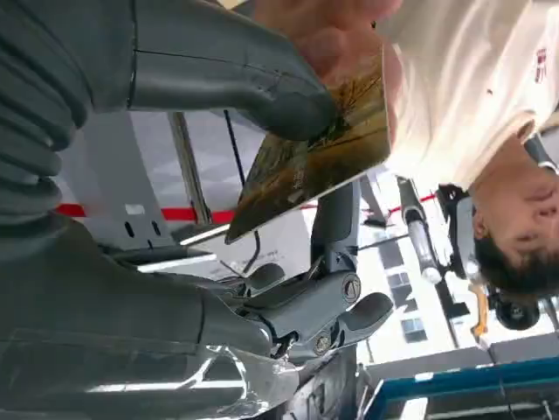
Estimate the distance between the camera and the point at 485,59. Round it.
0.63 meters
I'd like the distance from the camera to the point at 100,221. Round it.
1.17 meters
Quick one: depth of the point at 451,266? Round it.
1.72 meters
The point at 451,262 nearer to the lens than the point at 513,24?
Nope
